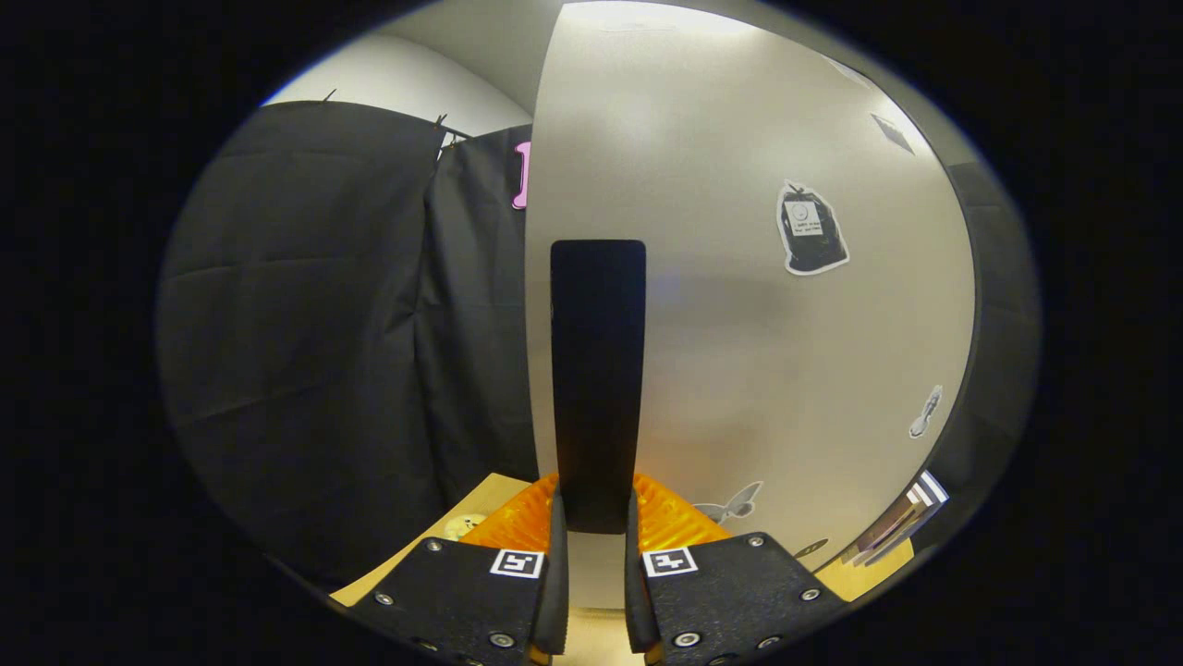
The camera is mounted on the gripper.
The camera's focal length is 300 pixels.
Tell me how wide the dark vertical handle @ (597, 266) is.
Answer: 3.0 centimetres
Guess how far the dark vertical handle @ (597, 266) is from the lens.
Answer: 9.4 centimetres
